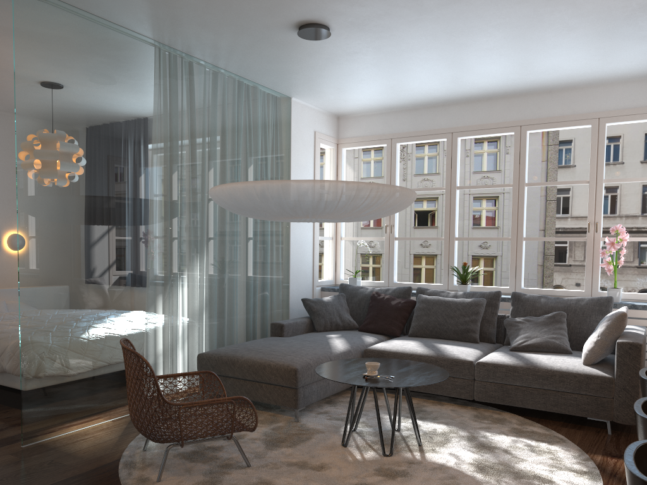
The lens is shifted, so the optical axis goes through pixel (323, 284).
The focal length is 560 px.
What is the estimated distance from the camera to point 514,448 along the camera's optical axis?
3.51 meters

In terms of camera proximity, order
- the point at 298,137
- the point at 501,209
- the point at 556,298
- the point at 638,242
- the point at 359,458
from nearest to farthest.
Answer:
the point at 359,458 → the point at 556,298 → the point at 298,137 → the point at 638,242 → the point at 501,209

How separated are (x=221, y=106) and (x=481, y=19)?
7.35 feet

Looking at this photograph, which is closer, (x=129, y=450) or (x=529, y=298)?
(x=129, y=450)

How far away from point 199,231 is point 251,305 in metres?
0.98

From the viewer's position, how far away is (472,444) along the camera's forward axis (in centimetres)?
356

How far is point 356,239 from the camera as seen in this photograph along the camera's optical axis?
648 cm

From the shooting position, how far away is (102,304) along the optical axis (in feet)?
12.8

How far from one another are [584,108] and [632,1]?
1813mm

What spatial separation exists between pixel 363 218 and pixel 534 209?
57.8 m

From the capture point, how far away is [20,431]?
12.3ft

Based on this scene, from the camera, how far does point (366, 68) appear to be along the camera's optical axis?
4771 mm

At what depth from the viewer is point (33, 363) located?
348cm

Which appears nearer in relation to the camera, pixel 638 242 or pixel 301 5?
pixel 301 5

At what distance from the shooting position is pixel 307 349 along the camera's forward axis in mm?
4468

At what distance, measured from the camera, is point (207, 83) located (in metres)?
4.67

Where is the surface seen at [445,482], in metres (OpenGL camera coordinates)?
(0.65, -1.05, -2.98)

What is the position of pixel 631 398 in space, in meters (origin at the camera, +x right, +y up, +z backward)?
(2.06, -0.76, -3.73)

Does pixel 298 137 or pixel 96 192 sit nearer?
pixel 96 192

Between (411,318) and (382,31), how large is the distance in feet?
8.83

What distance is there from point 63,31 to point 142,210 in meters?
1.26

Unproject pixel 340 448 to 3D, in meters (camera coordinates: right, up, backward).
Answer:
(0.10, -1.01, -3.46)

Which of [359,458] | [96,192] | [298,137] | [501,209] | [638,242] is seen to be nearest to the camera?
[359,458]
